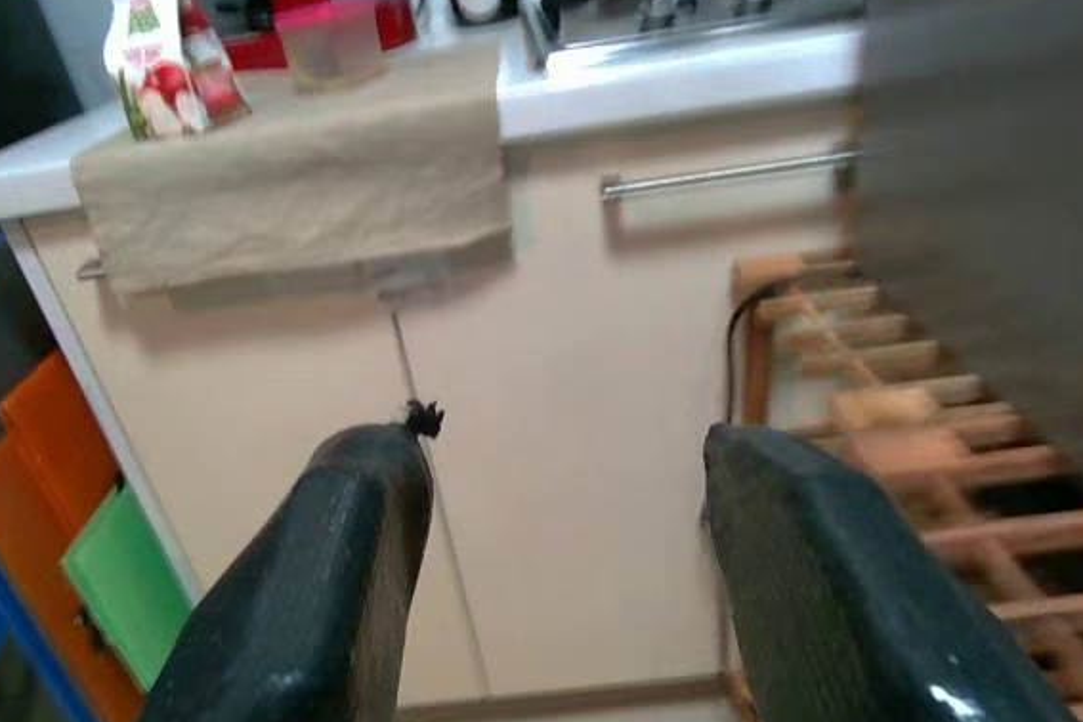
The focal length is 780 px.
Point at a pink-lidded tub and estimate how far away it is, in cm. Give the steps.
Location: (329, 42)
Opposite edges: (286, 56), (377, 34)
Apparent span = √((377 - 286)² + (56 - 34)²) = 94 px
True span ≈ 8.2 cm
Depth = focal length · true span / apparent span = 780 · 8.2 / 94 = 68.0 cm
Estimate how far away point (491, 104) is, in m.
0.58
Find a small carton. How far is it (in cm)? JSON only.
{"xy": [155, 56], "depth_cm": 58.8}
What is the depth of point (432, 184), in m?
0.60
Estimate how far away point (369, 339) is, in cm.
69.5
